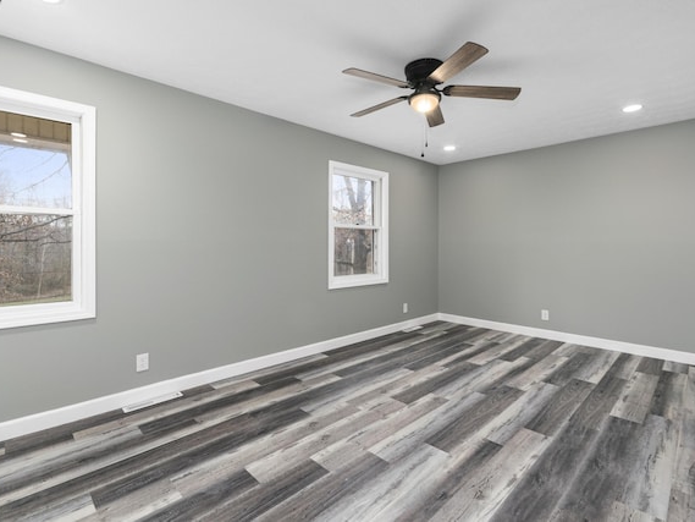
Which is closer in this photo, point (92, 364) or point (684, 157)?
point (92, 364)

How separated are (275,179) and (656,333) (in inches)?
176

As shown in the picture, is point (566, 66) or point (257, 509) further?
point (566, 66)

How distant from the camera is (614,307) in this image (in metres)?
4.11

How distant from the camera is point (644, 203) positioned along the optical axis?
3.89 metres

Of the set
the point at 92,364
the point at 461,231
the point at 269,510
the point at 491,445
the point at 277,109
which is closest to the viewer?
the point at 269,510

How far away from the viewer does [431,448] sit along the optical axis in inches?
86.9

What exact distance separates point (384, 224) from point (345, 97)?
2071mm

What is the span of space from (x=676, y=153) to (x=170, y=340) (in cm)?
533

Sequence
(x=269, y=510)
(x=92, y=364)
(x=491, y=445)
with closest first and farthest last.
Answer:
(x=269, y=510) < (x=491, y=445) < (x=92, y=364)

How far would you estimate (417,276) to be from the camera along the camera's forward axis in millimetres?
5429

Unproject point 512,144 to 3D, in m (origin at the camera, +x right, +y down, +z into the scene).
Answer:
(2.15, -1.51, 4.57)

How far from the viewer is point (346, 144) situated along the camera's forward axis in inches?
173

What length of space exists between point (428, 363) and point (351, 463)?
1.87 meters

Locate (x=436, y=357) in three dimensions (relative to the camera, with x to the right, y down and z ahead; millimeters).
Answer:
(996, 1072, 3925)

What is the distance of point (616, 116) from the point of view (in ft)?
11.6

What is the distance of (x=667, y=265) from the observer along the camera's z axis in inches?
148

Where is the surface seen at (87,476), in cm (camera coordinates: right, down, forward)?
(-143, 118, 199)

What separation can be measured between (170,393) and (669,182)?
536 cm

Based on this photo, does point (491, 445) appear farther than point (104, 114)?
No

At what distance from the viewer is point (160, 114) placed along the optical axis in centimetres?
295

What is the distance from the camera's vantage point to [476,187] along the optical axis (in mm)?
5314

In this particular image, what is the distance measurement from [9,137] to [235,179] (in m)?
1.54
